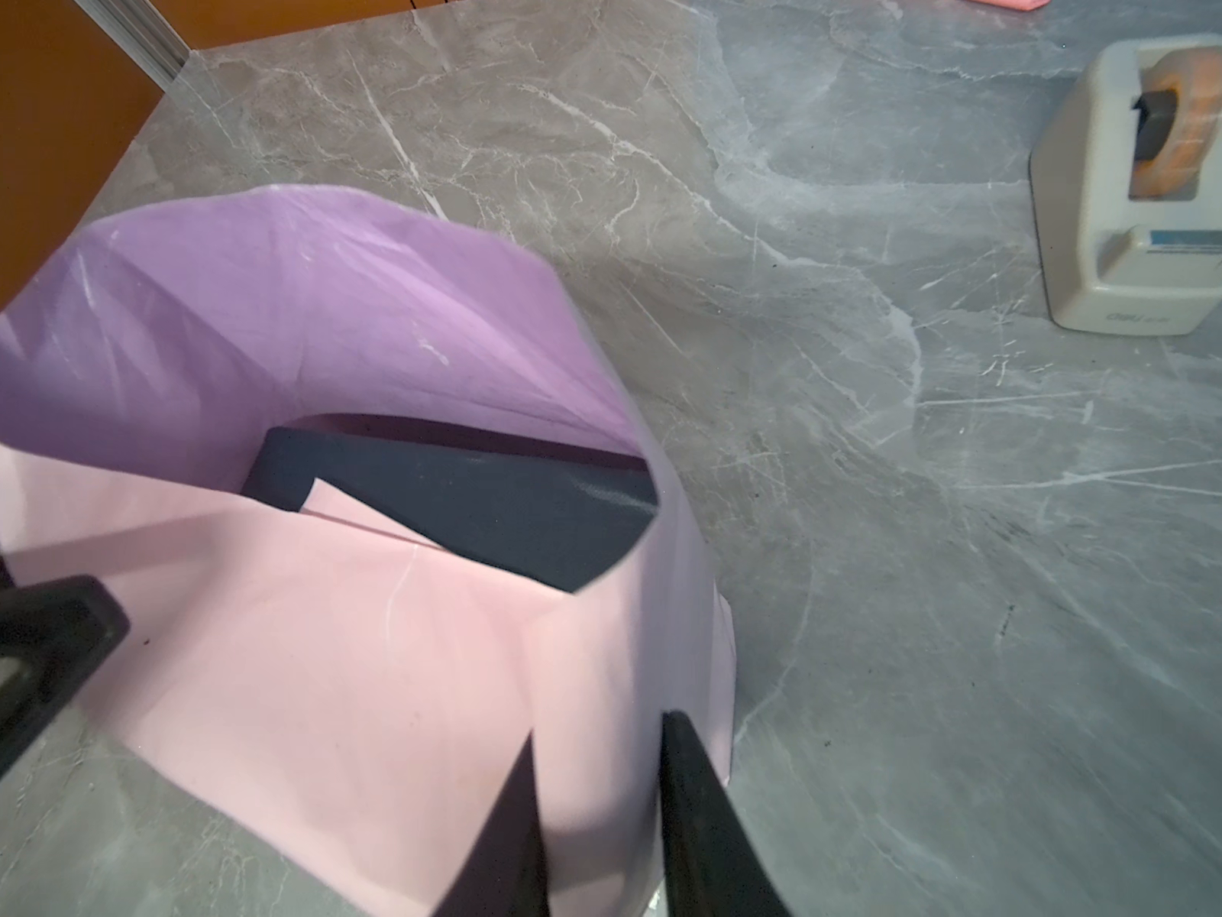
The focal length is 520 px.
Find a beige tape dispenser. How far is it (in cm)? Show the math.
Pixel: (1138, 154)
Endpoints: (1139, 41), (1143, 334)
Apparent size = √((1143 - 1139)² + (334 - 41)²) = 293 px
True size ≈ 12.1 cm
Depth = focal length × true size / apparent size = 520 × 12.1 / 293 = 21.5 cm
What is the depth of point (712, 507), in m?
0.25
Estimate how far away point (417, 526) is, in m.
0.13
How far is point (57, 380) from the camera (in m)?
0.11
